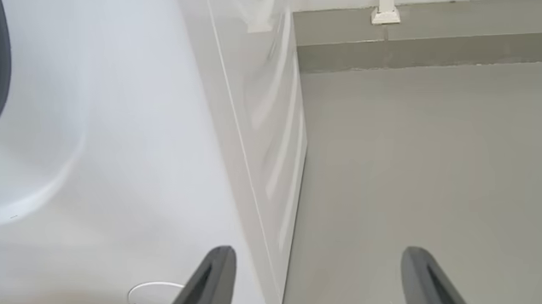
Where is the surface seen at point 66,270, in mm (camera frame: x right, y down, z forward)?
(-230, 133, 471)

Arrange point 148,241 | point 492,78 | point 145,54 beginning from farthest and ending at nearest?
point 492,78
point 148,241
point 145,54

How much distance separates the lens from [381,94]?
103.7 cm

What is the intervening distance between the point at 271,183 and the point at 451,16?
910 millimetres

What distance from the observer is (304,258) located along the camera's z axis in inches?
25.08

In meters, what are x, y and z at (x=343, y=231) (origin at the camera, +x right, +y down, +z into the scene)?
(0.118, 0.130, 0.676)

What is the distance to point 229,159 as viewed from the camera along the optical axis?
0.363m

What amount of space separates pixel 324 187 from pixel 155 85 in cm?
50.4

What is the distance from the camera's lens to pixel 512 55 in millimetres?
1046

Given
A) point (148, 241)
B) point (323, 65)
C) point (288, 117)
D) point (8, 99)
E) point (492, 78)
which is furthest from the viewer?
point (323, 65)

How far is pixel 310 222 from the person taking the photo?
2.302 feet

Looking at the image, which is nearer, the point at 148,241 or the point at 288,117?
the point at 148,241

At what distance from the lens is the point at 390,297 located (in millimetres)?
553

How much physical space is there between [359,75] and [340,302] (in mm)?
717

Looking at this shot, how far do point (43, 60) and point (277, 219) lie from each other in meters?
0.303

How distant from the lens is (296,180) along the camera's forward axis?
2.338 ft

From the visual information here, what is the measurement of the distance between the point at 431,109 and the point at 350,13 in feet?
1.477

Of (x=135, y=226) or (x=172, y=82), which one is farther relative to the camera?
(x=135, y=226)

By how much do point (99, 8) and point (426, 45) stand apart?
0.947 m

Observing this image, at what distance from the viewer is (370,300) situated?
1.824ft

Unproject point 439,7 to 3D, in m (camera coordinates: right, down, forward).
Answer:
(0.473, -0.406, 1.228)

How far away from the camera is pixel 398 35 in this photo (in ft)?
3.648

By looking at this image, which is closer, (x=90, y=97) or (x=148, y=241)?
(x=90, y=97)
